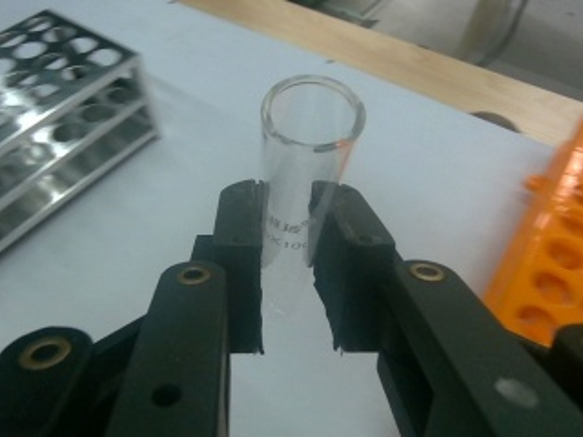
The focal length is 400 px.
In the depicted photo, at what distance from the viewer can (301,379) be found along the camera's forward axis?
21.2 centimetres

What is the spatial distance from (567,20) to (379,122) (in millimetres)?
1922

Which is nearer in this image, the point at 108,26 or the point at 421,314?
the point at 421,314

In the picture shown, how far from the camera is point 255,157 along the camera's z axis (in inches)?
11.86

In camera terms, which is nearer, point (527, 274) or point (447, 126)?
point (527, 274)

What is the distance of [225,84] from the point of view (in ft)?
1.14

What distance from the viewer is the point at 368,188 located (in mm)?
289

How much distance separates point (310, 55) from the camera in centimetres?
37.7

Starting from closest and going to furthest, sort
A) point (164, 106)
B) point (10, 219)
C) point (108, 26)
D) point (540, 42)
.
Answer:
point (10, 219)
point (164, 106)
point (108, 26)
point (540, 42)

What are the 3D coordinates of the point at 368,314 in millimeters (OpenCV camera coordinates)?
(16, 20, 85)

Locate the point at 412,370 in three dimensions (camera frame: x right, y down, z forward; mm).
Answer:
(22, 28, 74)

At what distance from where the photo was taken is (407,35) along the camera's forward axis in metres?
1.67

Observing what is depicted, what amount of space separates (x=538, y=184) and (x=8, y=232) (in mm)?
347

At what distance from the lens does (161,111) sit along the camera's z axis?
325 mm

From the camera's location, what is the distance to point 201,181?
0.28 m

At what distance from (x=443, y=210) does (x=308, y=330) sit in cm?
12.9

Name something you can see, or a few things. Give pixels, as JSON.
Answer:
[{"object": "glass tube", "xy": [301, 172]}]
